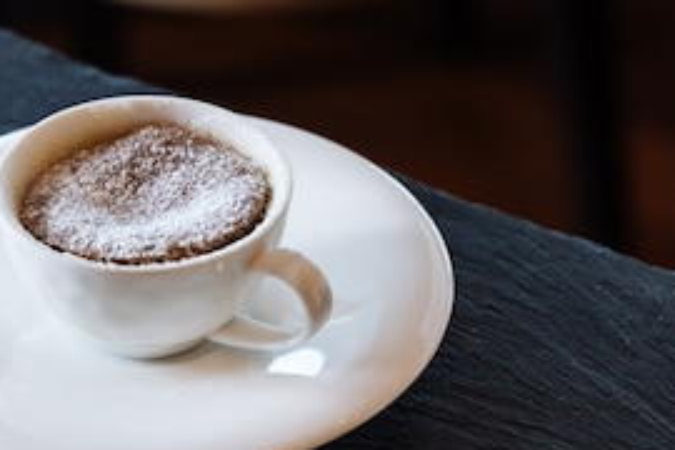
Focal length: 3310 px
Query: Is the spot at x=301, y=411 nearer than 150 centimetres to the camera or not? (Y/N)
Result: Y.
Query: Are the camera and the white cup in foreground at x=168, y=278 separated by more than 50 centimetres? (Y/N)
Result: Y.
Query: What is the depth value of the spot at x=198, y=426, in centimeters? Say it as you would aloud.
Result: Eighty-five centimetres.
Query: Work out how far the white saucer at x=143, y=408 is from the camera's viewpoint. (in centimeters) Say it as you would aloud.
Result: Eighty-six centimetres.
